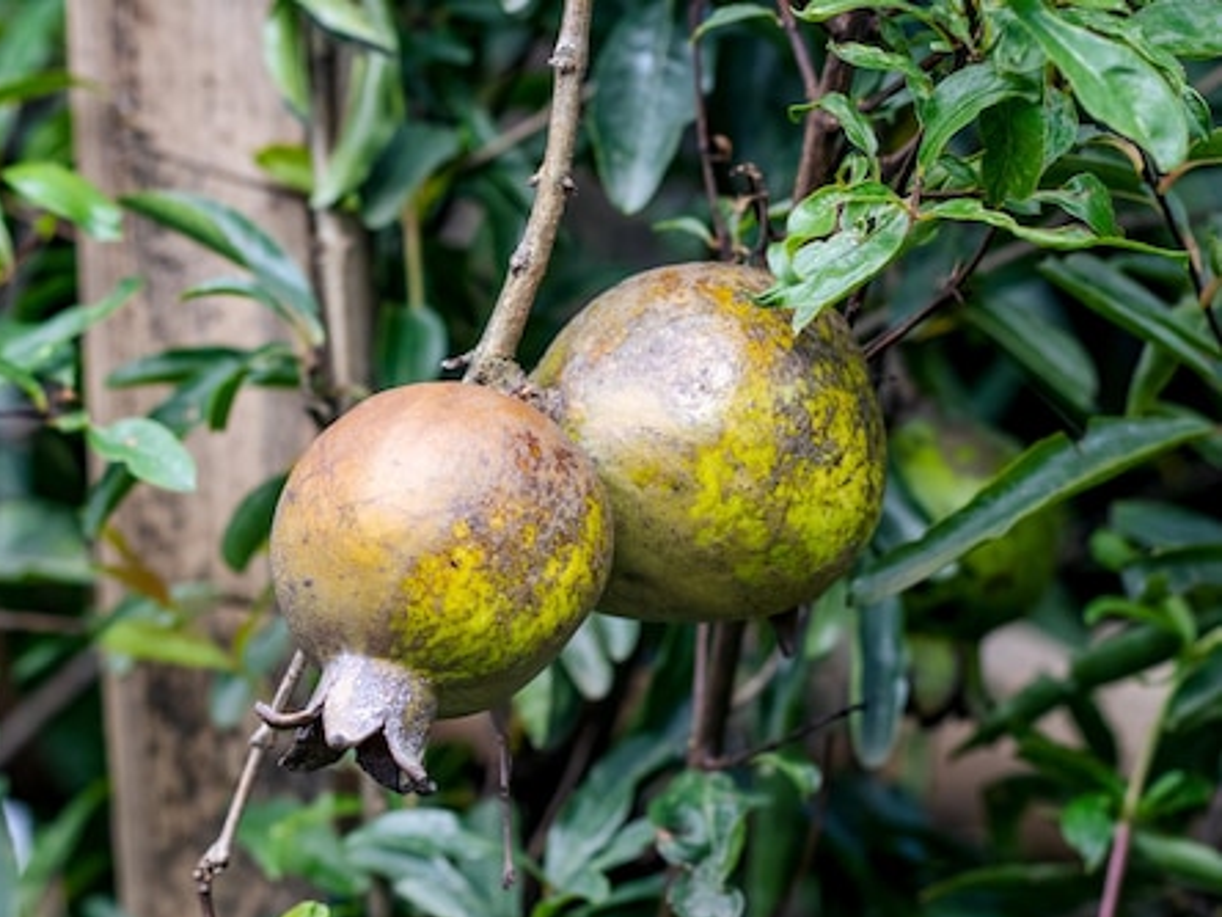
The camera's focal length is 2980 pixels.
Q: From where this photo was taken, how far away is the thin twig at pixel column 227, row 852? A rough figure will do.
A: 0.60 m
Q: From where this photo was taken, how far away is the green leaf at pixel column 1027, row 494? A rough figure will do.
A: 0.75 m
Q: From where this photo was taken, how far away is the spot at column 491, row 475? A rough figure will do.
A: 0.58 m
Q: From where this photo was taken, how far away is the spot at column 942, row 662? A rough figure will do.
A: 0.93 m
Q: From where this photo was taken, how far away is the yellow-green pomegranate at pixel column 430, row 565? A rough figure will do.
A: 0.58 m
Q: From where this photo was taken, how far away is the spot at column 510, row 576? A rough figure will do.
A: 0.58 m
